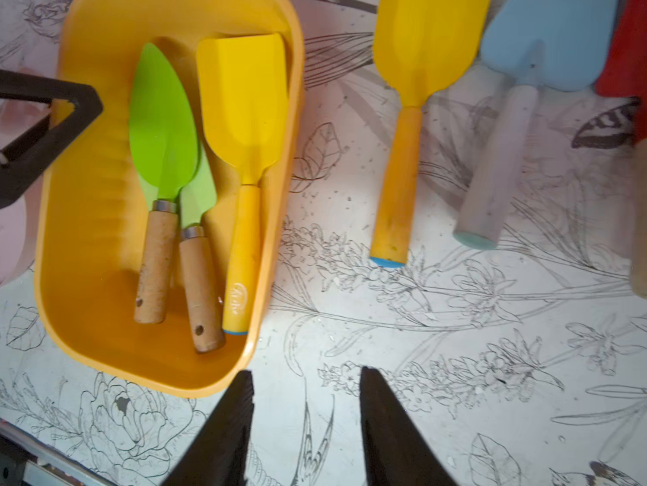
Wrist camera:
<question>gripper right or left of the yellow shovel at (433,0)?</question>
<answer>Left.</answer>
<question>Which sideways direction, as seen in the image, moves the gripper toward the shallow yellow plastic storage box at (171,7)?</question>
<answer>Left.</answer>
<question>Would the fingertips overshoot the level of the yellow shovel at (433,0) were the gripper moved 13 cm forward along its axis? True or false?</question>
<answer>False.</answer>
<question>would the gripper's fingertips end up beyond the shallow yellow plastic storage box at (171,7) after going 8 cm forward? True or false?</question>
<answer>False.</answer>
